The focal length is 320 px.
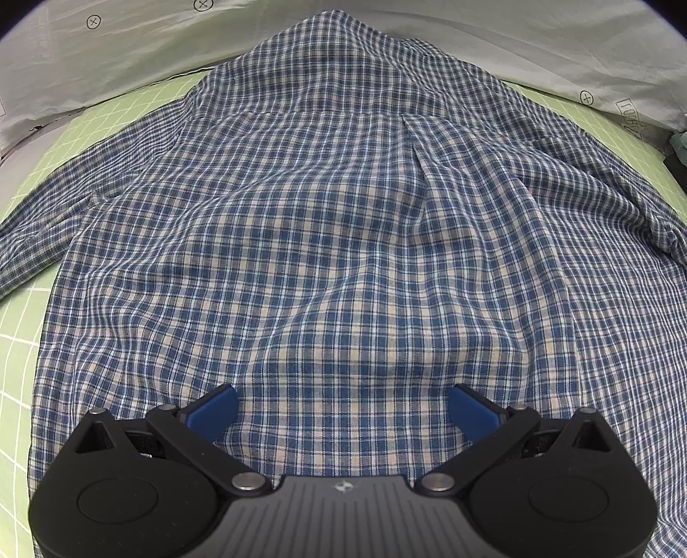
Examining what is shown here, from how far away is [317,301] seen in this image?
0.548 ft

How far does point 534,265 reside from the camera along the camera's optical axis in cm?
17.3

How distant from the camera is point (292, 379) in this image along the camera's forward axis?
0.151 metres

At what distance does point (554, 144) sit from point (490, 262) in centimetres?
18.2

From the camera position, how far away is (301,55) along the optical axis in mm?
245

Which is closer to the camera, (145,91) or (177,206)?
(177,206)

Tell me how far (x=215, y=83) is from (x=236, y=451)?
323mm

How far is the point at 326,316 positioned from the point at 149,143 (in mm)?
257

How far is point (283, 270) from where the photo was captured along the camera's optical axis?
17.7 centimetres

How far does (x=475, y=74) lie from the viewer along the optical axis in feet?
0.873

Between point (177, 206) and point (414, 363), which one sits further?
point (177, 206)

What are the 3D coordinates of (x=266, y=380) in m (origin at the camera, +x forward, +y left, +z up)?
(0.151, 0.036, -0.032)

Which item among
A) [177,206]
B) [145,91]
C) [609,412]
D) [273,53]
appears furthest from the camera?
[145,91]

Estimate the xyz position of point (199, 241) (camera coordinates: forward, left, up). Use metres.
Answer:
(0.182, 0.088, 0.045)

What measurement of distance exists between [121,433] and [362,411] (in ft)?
0.342

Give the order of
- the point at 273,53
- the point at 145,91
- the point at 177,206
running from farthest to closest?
the point at 145,91 > the point at 273,53 > the point at 177,206

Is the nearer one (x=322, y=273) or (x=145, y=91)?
(x=322, y=273)

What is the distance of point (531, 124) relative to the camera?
0.236m

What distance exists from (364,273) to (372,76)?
227 millimetres

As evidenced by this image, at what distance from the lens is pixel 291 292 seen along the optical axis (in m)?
0.172

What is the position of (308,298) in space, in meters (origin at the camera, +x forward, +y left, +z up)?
(0.170, 0.018, 0.009)

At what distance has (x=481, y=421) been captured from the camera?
0.344 feet

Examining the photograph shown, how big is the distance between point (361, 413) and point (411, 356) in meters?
0.036
